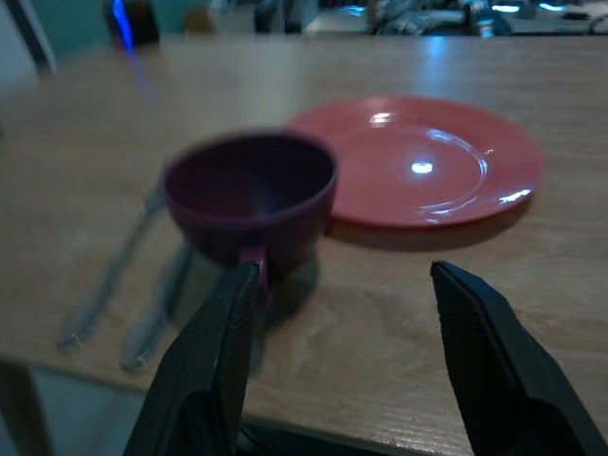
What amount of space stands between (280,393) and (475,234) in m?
0.162

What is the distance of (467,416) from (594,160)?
324 millimetres

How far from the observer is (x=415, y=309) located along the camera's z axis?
0.695ft

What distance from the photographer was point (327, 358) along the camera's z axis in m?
0.191

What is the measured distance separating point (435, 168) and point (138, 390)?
0.844 feet

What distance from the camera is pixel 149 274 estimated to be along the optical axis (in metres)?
0.246

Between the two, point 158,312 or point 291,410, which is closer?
point 291,410

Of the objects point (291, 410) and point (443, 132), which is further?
point (443, 132)

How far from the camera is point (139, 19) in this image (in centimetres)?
68.4

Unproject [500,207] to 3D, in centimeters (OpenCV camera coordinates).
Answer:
(13.0, -1.4, 26.1)

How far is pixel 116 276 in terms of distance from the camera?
0.800ft

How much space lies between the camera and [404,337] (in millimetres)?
198

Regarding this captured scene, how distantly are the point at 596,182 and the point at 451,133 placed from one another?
0.389 feet

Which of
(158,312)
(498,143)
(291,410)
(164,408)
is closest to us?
(164,408)

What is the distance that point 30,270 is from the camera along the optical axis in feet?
0.832

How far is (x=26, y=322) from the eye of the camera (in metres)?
0.219

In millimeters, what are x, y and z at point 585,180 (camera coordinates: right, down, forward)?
(214, -36, 299)

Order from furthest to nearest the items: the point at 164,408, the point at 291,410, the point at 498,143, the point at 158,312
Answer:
the point at 498,143, the point at 158,312, the point at 291,410, the point at 164,408

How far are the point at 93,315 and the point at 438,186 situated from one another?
247 millimetres

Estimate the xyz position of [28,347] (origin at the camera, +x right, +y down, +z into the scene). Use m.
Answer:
(-0.146, 0.063, 0.207)

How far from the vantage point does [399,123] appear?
379 millimetres

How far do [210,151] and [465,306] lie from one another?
18.7cm
